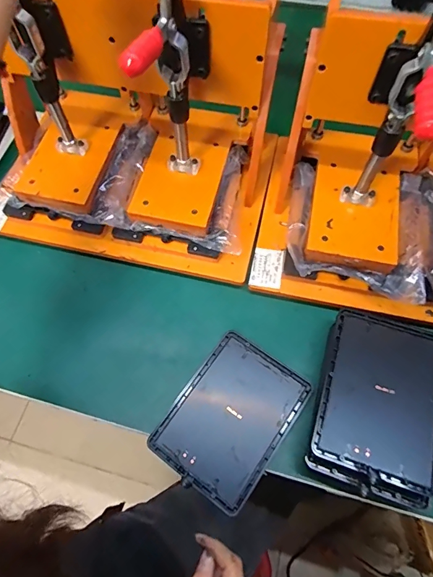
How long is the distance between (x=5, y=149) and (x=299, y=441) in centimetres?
62.3

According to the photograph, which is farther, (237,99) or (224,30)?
(237,99)

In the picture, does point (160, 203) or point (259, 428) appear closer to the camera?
point (259, 428)

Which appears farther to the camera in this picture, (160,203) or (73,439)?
(73,439)

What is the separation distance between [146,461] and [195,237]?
841mm

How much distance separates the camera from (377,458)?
1.250ft

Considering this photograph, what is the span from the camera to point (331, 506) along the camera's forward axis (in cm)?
103.9

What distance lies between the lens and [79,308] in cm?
54.5

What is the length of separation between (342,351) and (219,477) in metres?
0.188

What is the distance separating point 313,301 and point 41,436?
97.2 cm

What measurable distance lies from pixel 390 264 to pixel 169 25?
0.335 metres

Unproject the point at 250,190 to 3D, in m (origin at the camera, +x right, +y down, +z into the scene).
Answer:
(0.046, -0.135, 0.534)

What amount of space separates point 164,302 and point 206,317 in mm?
61

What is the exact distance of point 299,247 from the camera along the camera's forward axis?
1.546 ft

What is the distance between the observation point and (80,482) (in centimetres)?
108.4

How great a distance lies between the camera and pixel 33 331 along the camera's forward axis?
569mm

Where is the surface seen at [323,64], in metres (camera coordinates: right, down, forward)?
(0.106, -0.223, 0.386)

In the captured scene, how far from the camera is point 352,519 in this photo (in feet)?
3.398

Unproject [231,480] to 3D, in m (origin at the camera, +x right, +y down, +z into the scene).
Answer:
(0.014, 0.201, 0.411)

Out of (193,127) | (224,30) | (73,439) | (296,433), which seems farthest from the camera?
(73,439)

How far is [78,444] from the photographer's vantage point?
111.3 cm

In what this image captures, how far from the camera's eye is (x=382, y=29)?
0.345 meters

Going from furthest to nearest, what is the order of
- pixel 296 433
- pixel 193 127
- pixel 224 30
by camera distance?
pixel 193 127 → pixel 296 433 → pixel 224 30
